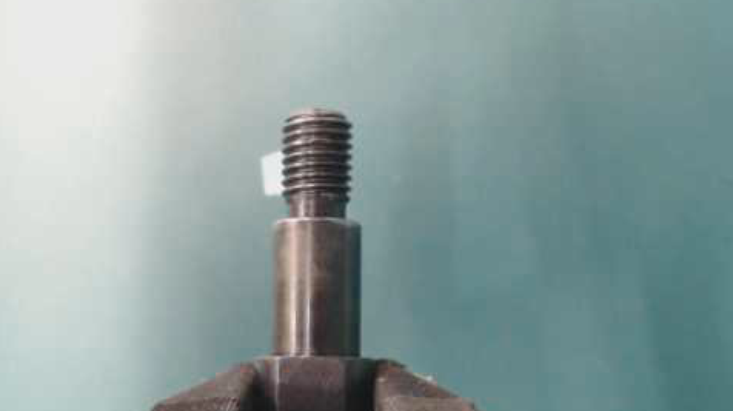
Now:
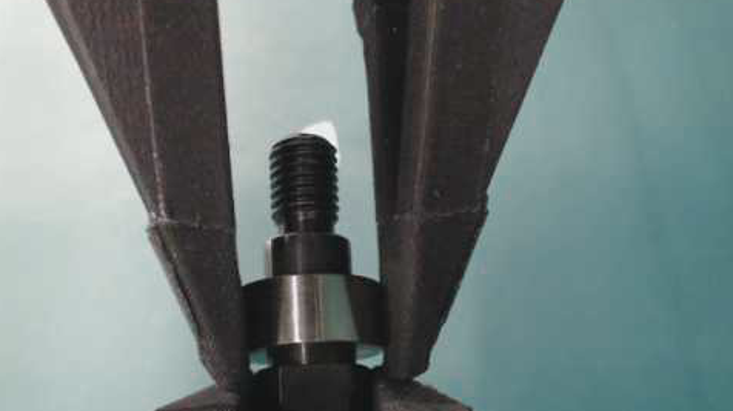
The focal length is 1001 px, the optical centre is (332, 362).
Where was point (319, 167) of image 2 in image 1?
moved
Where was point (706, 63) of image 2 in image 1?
out of view
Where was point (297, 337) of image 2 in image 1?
moved
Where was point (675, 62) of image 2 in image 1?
out of view
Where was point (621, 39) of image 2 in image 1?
out of view
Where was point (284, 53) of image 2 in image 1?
out of view
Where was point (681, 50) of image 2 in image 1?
out of view
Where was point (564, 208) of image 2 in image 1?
out of view
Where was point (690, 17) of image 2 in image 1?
out of view
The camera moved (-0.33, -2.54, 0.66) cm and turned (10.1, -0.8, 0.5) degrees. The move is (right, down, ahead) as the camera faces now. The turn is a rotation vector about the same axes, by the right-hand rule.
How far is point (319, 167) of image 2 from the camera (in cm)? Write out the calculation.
Match in image 1: it moved, so can't triangulate
Depth by eye ≈ 15.4 cm
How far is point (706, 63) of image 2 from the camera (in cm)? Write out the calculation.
Match in image 1: out of view, so can't triangulate
Depth by eye ≈ 29.5 cm
